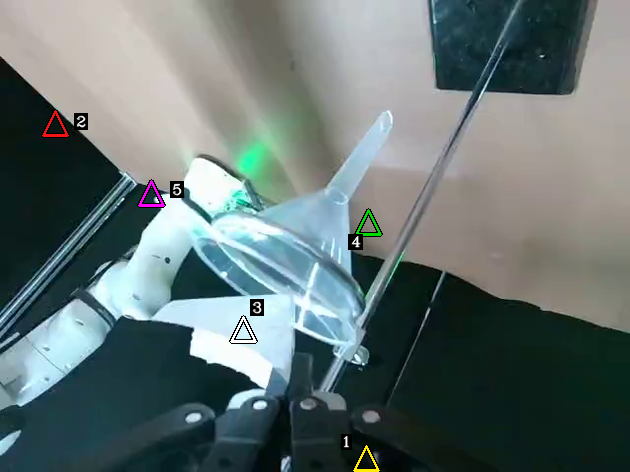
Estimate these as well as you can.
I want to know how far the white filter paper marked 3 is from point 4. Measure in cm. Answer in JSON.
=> {"answer_cm": 66.6}
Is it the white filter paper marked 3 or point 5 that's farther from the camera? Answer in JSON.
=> {"answer": "point 5"}
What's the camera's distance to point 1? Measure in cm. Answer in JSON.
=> {"answer_cm": 9.9}
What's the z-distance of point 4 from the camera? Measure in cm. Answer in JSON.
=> {"answer_cm": 79.3}
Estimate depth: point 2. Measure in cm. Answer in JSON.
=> {"answer_cm": 125.4}
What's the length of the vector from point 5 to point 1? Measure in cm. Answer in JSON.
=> {"answer_cm": 144.8}
